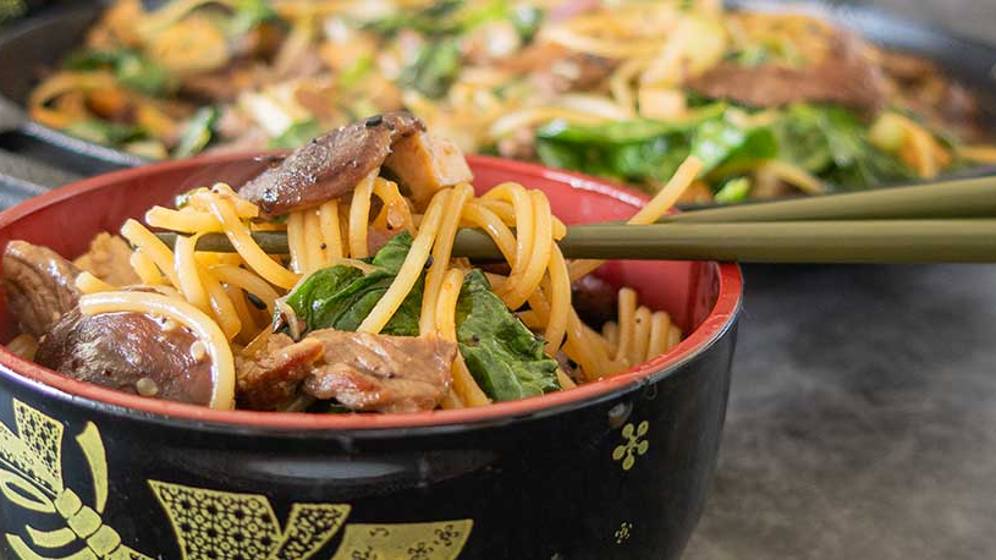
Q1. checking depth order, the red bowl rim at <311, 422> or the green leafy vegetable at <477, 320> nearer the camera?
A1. The red bowl rim.

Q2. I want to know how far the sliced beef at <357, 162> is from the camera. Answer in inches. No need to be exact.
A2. Roughly 12 in.

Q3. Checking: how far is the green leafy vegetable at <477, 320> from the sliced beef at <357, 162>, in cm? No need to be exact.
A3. Roughly 4 cm.

